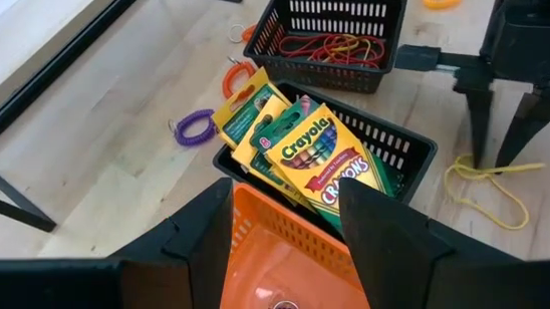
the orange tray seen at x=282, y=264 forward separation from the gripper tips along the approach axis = 0.125 metres.
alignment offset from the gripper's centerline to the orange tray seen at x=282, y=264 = 0.013 metres to the right, 0.146 metres down.
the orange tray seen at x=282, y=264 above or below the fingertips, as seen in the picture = Below.
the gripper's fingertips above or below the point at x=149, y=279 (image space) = Above.
